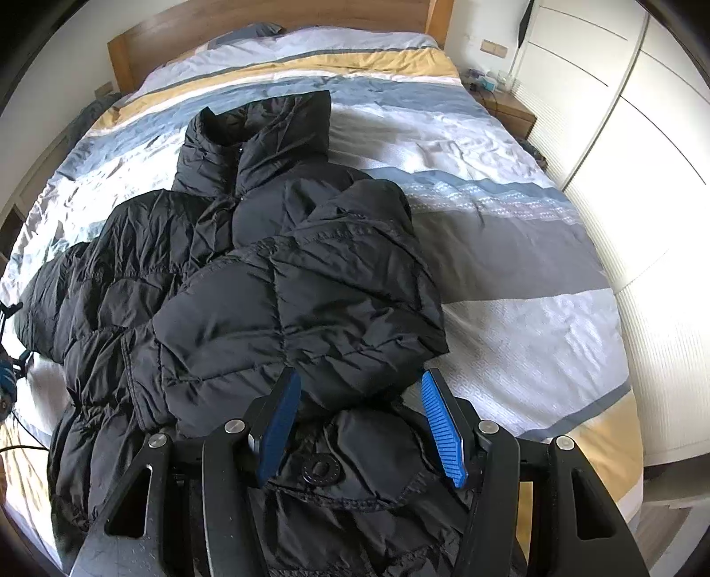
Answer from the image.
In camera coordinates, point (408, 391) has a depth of 27 centimetres.
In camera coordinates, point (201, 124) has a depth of 35 centimetres.
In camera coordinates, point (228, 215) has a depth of 32 centimetres.
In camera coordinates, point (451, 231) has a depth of 37 centimetres.
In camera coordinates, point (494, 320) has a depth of 31 centimetres.
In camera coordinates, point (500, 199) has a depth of 43 centimetres.
